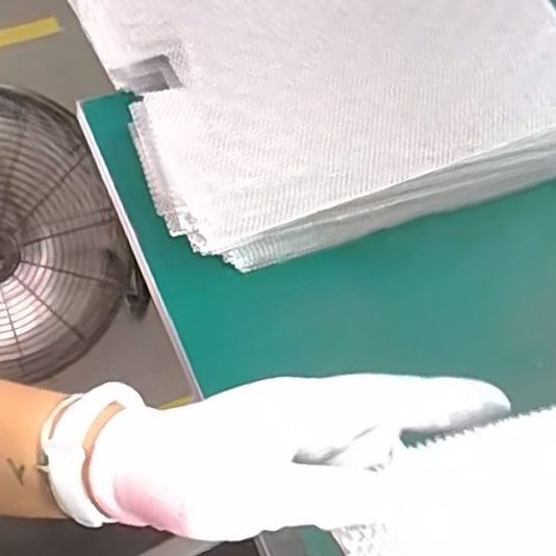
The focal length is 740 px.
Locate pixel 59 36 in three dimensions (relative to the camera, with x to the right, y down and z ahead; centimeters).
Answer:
(-48.6, -52.8, 168.4)

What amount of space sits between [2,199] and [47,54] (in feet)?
2.44

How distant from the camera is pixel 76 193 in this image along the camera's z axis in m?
1.08

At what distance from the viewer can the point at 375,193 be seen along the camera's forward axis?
21.98 inches

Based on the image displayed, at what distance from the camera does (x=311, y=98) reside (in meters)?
0.58

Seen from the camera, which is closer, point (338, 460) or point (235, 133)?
point (338, 460)

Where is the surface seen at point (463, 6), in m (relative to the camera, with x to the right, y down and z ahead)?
(0.137, -0.205, 0.657)

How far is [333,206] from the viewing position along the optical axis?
0.55m

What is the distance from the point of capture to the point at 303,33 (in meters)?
0.61

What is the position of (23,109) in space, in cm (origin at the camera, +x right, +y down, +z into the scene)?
(-36.7, -24.2, 107.2)

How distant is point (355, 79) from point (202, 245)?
0.567 feet

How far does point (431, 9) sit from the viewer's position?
0.65 metres

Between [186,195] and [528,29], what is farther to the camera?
[528,29]

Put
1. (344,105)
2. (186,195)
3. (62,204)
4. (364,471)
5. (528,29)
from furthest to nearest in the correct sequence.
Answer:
(62,204)
(528,29)
(344,105)
(186,195)
(364,471)

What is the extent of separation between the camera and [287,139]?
55.4 centimetres

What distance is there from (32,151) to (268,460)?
87.7 cm

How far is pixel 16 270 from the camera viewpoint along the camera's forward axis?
105.1cm

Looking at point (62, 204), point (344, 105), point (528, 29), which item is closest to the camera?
point (344, 105)

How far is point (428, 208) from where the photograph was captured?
630 millimetres

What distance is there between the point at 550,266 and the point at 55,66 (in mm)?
1348

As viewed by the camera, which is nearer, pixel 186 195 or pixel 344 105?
pixel 186 195

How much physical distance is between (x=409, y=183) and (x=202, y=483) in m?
0.33

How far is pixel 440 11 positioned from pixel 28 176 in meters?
0.64
